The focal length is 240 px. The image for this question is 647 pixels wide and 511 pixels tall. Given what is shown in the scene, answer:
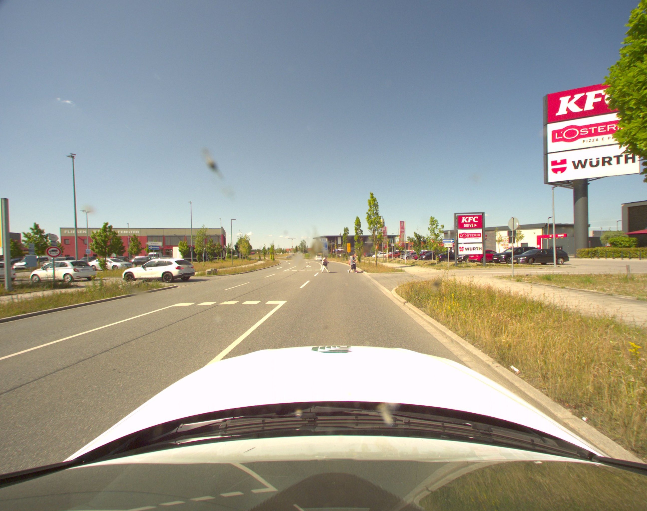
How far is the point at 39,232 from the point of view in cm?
3100

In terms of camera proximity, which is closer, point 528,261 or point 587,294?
point 587,294

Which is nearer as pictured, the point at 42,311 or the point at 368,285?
the point at 42,311

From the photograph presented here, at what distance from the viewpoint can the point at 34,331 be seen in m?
5.41

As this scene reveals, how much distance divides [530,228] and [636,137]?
5853 cm

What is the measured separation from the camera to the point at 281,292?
9.99m

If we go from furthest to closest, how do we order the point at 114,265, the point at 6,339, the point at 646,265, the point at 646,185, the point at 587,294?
the point at 114,265 → the point at 646,265 → the point at 587,294 → the point at 6,339 → the point at 646,185

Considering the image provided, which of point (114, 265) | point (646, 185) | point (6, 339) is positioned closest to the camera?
point (646, 185)

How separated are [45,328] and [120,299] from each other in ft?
14.9

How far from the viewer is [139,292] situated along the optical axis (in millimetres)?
11279

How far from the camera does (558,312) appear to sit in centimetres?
504

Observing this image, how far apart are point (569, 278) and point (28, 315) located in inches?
772

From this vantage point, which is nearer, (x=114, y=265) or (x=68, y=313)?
(x=68, y=313)

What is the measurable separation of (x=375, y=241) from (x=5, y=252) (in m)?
23.2

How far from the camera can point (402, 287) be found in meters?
9.77

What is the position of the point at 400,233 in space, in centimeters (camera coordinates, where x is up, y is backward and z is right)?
(309, -3684, 1107)

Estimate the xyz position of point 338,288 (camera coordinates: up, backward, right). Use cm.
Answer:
(-152, -1089, 48)

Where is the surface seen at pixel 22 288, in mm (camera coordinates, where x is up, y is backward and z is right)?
(-1817, -12868, -16240)

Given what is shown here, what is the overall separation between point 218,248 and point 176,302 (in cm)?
5290

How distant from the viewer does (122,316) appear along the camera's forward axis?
657 cm

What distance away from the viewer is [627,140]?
228cm

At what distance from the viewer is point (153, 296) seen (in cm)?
1044

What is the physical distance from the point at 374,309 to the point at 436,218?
25.5 m
